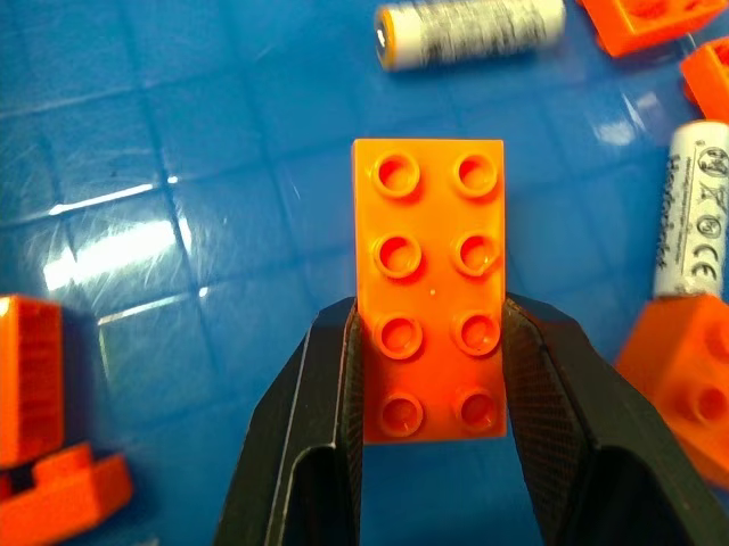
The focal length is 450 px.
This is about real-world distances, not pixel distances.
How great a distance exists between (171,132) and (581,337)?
4.14 inches

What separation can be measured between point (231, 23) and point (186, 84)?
0.87 inches

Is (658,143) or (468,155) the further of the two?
(658,143)

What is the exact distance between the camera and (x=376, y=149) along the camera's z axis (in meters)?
0.090

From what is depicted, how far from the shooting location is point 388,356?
89mm

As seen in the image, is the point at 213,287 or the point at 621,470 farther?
the point at 213,287

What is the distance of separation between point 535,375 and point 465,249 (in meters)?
0.029

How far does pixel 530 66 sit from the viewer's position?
13.2cm

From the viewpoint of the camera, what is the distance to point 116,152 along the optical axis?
4.45 inches

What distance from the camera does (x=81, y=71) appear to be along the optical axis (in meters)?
0.115

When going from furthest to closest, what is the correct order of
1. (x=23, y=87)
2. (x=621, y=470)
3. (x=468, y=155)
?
(x=23, y=87) → (x=468, y=155) → (x=621, y=470)

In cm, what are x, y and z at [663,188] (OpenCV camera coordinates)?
(8.7, -2.4, 13.0)

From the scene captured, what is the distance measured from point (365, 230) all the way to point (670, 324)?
75 millimetres

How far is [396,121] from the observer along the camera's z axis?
124 millimetres

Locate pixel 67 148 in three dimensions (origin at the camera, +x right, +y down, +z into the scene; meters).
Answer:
(-0.073, -0.031, 0.112)

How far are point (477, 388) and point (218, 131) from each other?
3.51 inches

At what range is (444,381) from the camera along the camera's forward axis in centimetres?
9.1

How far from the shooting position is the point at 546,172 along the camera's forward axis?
4.99 inches

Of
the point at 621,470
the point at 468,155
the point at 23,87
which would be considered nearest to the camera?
the point at 621,470

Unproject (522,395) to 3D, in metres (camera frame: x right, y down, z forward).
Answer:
(0.028, 0.022, 0.079)

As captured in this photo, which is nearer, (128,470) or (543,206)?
(128,470)

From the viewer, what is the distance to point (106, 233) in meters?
0.109
